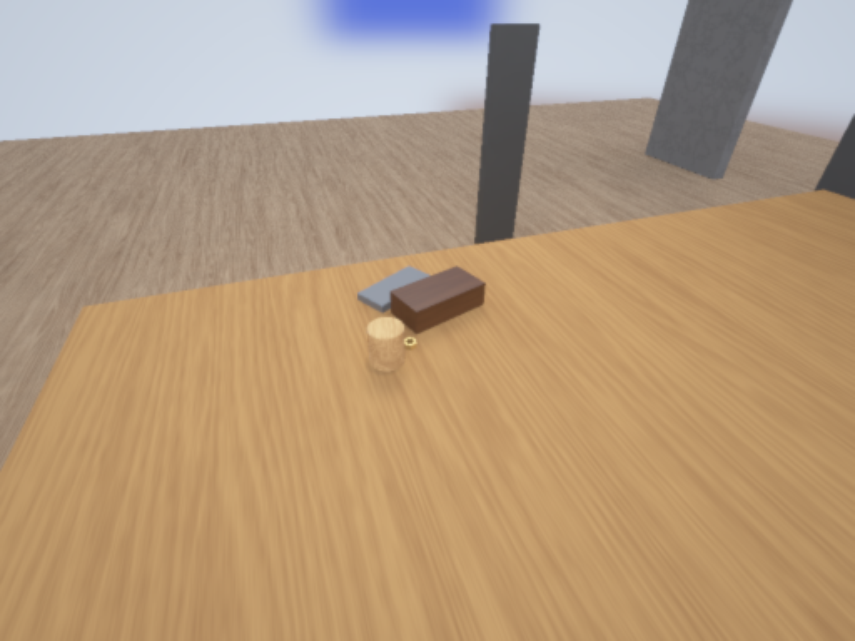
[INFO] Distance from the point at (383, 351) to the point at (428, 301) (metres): 0.07 meters
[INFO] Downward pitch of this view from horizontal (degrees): 36 deg
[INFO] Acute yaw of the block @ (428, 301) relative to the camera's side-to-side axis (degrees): 37 deg
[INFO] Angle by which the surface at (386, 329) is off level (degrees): 1 deg
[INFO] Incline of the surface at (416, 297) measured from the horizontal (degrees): 1 deg
